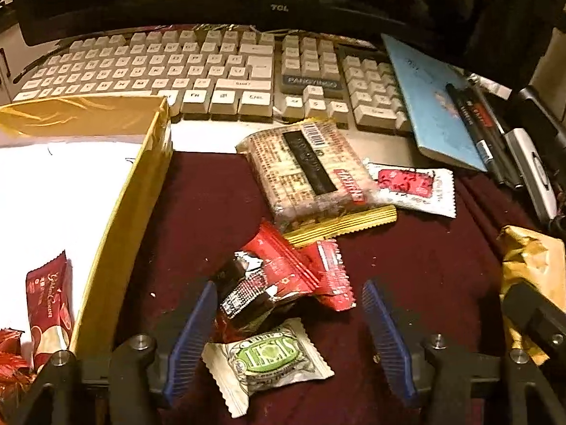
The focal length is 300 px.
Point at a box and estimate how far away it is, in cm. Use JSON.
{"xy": [34, 179], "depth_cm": 16.7}
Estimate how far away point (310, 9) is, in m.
0.271
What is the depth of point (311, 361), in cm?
12.0
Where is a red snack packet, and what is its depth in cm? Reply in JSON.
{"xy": [334, 293], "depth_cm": 13.1}
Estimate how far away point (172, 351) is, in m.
0.069
